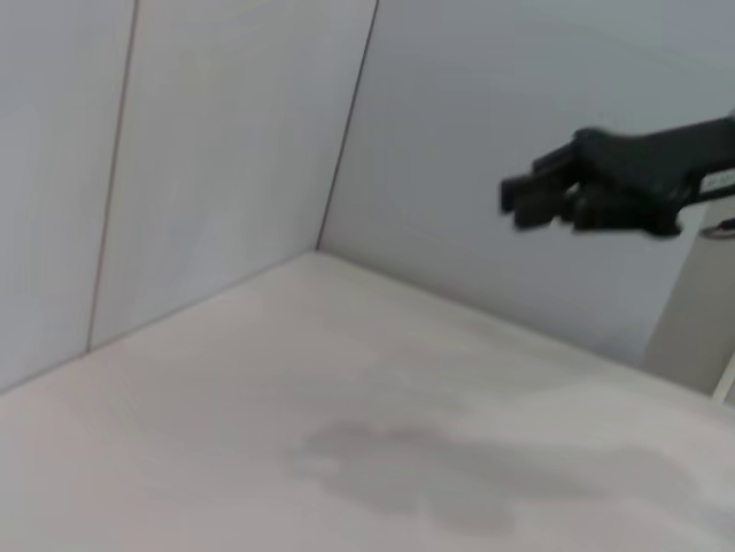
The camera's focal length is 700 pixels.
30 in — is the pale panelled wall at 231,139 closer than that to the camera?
Yes.
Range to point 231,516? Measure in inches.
15.1
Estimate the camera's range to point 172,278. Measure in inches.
22.8
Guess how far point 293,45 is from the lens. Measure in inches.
25.1
